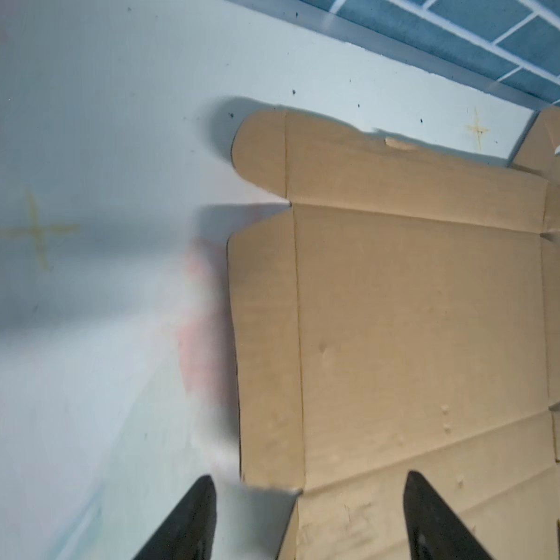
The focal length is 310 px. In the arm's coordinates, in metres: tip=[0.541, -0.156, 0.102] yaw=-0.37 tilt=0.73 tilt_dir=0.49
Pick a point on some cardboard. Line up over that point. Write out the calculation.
Cardboard: at (414, 319)
Going straight down, the gripper lands at: (223, 418)
Offset right in the picture ≈ 0.140 m
Offset up in the picture ≈ 0.049 m
Picture right, in the arm's axes = (cos(yaw), sin(yaw)) = (cos(-0.37), sin(-0.37)) = (0.932, -0.362)
Picture up, in the arm's axes = (-sin(yaw), cos(yaw)) = (0.362, 0.932)
Move = offset right × picture right + offset up × picture up = 0.140 × (0.932, -0.362) + 0.049 × (0.362, 0.932) = (0.148, -0.005) m
Goal = tip + move = (0.541, -0.156) + (0.148, -0.005) = (0.689, -0.161) m
Distance to move = √(0.148² + (-0.005)²) = 0.148 m
Lined up already (within 0.02 m)? 0.148 ≥ 0.02, so no
